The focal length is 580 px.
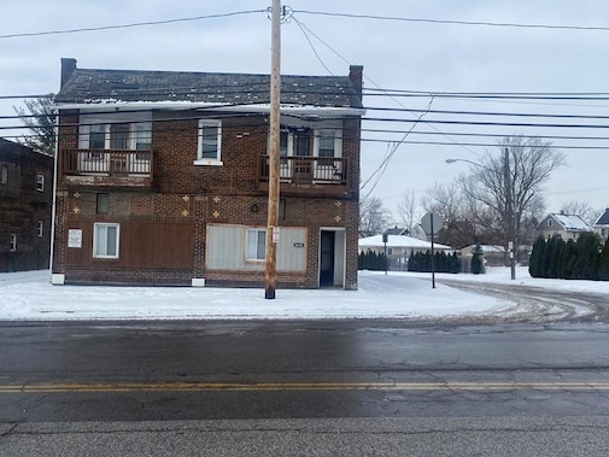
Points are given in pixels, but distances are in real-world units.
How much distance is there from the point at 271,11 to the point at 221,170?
662cm

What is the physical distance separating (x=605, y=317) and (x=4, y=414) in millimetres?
13988

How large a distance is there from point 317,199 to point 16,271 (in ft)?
56.9

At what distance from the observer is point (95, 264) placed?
2157cm

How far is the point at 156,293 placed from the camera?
1882 cm

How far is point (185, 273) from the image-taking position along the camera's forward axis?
70.7ft

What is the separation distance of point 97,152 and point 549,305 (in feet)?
53.4

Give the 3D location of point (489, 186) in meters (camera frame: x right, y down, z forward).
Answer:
(19.41, -4.45, 61.42)

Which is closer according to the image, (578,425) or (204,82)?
(578,425)

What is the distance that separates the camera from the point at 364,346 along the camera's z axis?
9831 millimetres

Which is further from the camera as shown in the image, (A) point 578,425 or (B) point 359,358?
(B) point 359,358

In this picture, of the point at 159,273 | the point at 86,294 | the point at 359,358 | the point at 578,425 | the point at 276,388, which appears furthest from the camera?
the point at 159,273

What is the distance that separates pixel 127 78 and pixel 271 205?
10.6 m

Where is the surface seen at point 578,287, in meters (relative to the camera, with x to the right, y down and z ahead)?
(12.32, 2.66, 26.31)

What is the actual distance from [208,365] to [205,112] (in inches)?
579

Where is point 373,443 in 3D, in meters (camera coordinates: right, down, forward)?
(0.58, 1.81, 4.91)

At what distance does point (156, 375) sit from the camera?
7469mm

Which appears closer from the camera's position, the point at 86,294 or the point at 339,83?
the point at 86,294

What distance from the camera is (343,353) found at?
29.8 ft

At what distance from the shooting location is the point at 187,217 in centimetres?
2151

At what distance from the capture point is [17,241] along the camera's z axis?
97.2 feet

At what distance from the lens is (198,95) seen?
2162 cm

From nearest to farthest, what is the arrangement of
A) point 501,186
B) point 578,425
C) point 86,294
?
1. point 578,425
2. point 86,294
3. point 501,186
